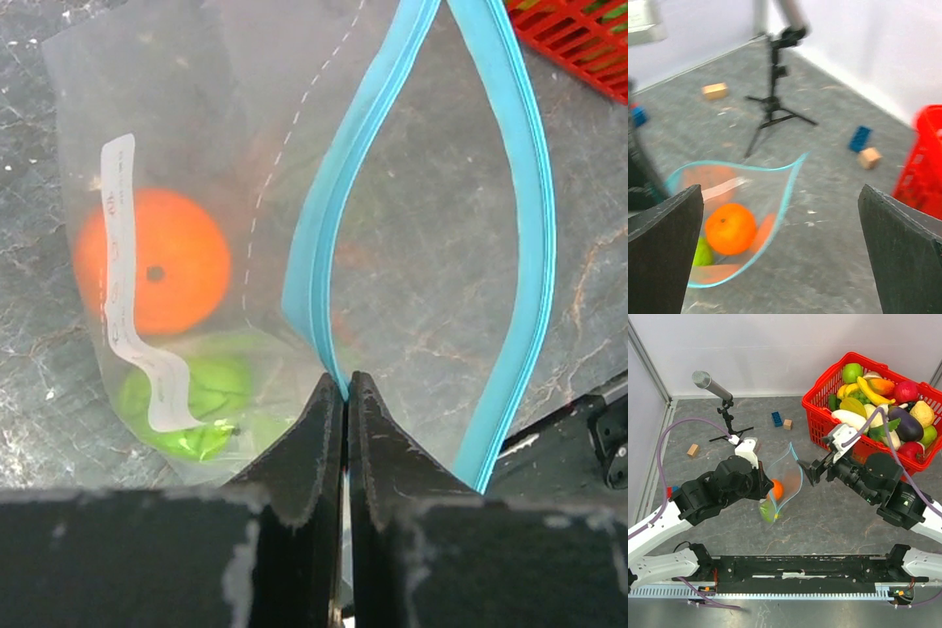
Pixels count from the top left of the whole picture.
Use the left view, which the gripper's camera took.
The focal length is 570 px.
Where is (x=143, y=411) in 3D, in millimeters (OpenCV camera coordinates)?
(-99, 57, 339)

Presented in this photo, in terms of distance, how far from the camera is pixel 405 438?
0.329 ft

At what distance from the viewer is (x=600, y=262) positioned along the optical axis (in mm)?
481

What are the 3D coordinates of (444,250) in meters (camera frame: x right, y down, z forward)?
(0.101, -0.049, 0.429)

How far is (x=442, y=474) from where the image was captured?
84 millimetres

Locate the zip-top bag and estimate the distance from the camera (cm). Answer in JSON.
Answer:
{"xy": [185, 118], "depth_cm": 36.2}

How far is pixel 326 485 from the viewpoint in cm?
8.2

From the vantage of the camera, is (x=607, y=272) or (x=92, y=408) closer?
(x=92, y=408)

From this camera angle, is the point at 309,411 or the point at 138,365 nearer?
the point at 309,411

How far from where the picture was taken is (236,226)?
357mm

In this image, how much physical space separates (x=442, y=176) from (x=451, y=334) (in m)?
0.12

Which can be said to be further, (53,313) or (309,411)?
(53,313)

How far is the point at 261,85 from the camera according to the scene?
376 millimetres

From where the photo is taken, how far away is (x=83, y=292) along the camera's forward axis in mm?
342

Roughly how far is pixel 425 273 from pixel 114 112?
9.31 inches

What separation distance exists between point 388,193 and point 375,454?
344mm

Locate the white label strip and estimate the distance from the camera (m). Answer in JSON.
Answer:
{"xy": [120, 211], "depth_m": 0.341}

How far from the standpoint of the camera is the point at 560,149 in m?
0.47

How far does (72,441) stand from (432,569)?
347 millimetres
